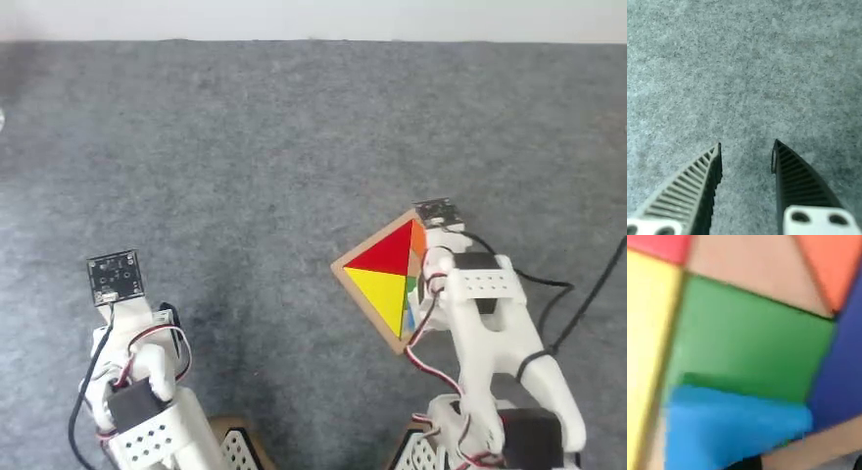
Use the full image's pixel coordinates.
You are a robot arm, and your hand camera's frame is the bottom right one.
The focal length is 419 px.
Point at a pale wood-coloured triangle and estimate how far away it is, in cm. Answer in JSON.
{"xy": [741, 253], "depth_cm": 9.6}
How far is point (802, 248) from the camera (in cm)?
9.5
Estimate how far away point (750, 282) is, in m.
0.10
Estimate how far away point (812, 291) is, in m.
0.10
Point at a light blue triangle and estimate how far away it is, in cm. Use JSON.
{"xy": [725, 434], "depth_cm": 11.2}
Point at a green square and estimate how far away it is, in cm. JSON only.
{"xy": [748, 341], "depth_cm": 10.5}
